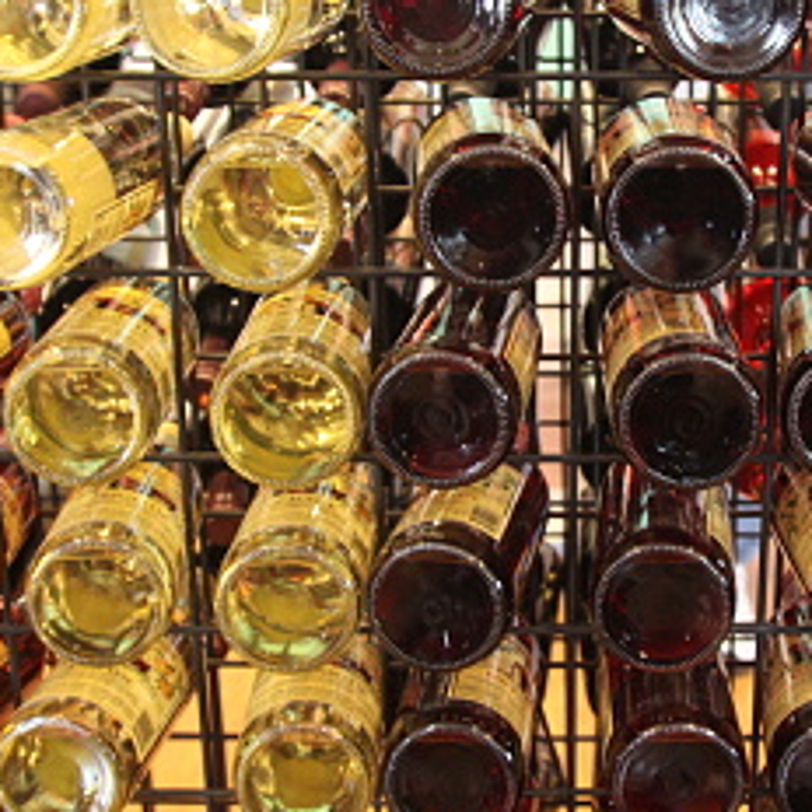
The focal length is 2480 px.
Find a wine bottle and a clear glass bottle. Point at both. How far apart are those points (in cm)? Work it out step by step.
Wine bottle: at (54, 190), depth ≈ 120.7 cm
Clear glass bottle: at (295, 386), depth ≈ 127.7 cm
Offset in the image plane ≈ 14.5 cm
Depth offset = 127.7 − 120.7 = 7.0 cm
Total distance = √(offset in the image plane² + depth offset²) = √(14.5² + 7.0²) = 16.1 cm
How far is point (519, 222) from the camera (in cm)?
120.9
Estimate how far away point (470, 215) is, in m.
1.211
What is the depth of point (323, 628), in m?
1.288
